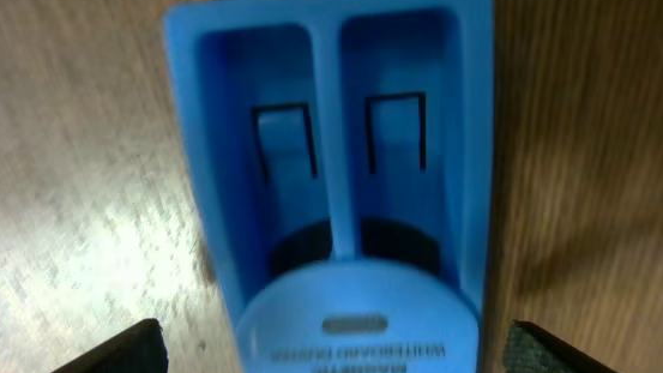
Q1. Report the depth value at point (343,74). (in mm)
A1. 67 millimeters or so.

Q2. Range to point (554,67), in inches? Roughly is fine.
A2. 3 inches or so.

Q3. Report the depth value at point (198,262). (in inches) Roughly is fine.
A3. Its depth is about 4 inches.

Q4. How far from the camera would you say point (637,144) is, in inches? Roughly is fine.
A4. Point (637,144) sits about 3 inches away.

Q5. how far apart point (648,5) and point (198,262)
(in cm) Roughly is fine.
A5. Just about 12 centimeters.

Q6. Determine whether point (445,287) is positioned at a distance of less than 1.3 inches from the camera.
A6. No.

